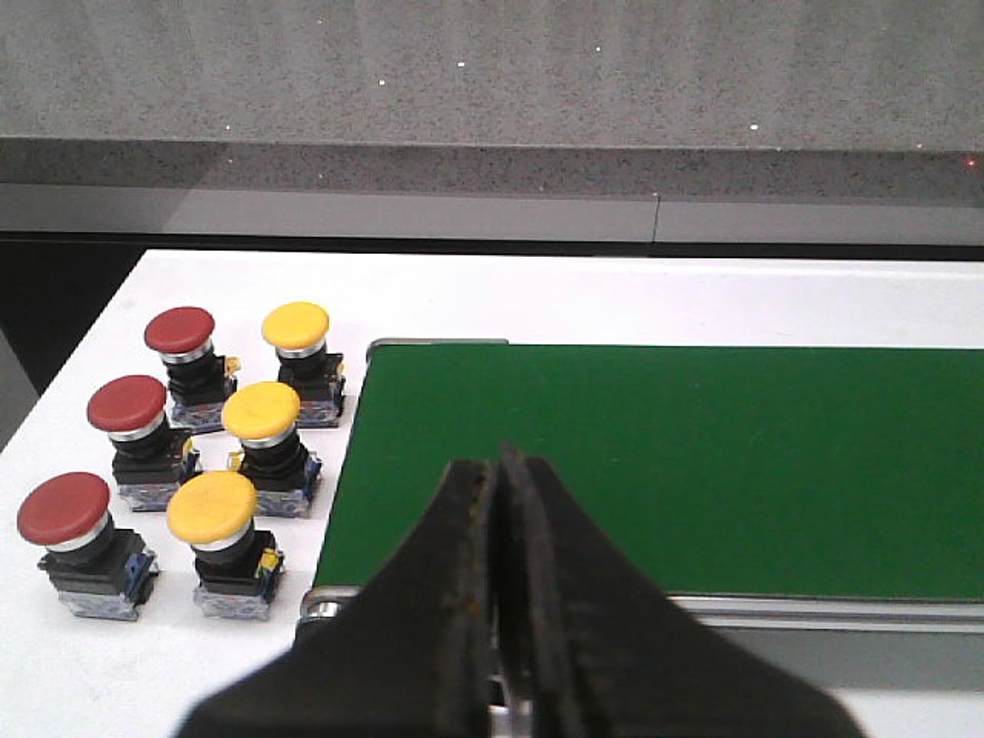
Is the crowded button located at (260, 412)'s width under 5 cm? Yes.
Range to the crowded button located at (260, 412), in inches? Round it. 15 in.
